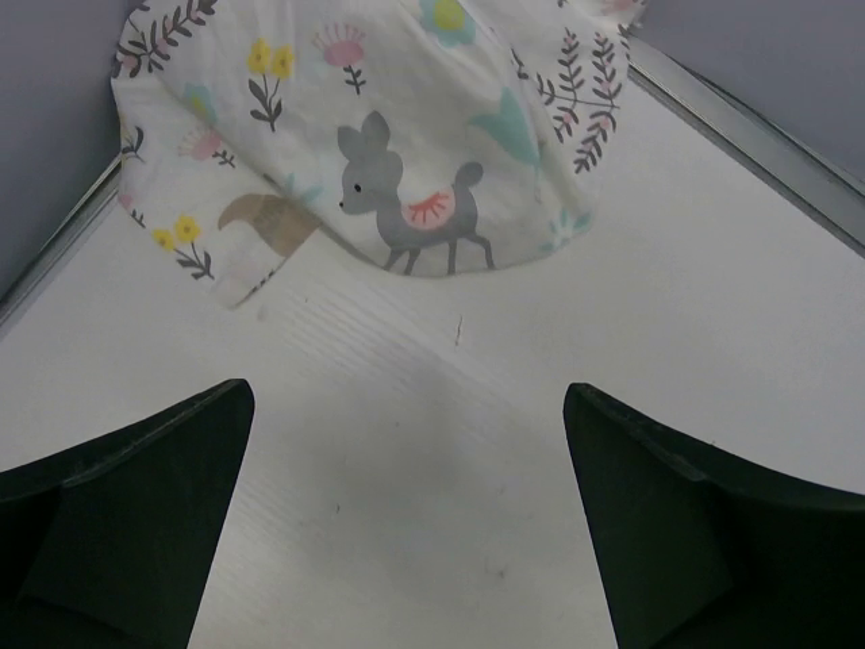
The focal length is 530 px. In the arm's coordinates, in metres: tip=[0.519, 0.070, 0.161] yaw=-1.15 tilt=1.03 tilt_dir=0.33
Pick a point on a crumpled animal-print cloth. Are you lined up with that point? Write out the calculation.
Crumpled animal-print cloth: at (366, 123)
Spot straight below the gripper: (380, 398)
Offset right in the picture ≈ -0.012 m
Offset up in the picture ≈ 0.126 m
Picture right, in the arm's axes = (cos(yaw), sin(yaw)) = (cos(-1.15), sin(-1.15)) = (0.408, -0.913)
Picture up, in the arm's axes = (-sin(yaw), cos(yaw)) = (0.913, 0.408)
Move = offset right × picture right + offset up × picture up = -0.012 × (0.408, -0.913) + 0.126 × (0.913, 0.408) = (0.110, 0.062) m
Target = tip + move = (0.519, 0.070) + (0.110, 0.062) = (0.629, 0.132) m
Distance to move = √(0.110² + 0.062²) = 0.126 m
Lined up (within 0.02 m)? 0.126 ≥ 0.02, so no
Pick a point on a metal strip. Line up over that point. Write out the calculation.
Metal strip: at (757, 135)
Spot straight below the gripper: (380, 398)
Offset right in the picture ≈ 0.236 m
Offset up in the picture ≈ 0.168 m
Picture right, in the arm's axes = (cos(yaw), sin(yaw)) = (cos(-1.15), sin(-1.15)) = (0.408, -0.913)
Picture up, in the arm's axes = (-sin(yaw), cos(yaw)) = (0.913, 0.408)
Move = offset right × picture right + offset up × picture up = 0.236 × (0.408, -0.913) + 0.168 × (0.913, 0.408) = (0.250, -0.147) m
Target = tip + move = (0.519, 0.070) + (0.250, -0.147) = (0.769, -0.077) m
Distance to move = √(0.250² + (-0.147)²) = 0.290 m
Lined up before moving (within 0.02 m)? 0.290 ≥ 0.02, so no
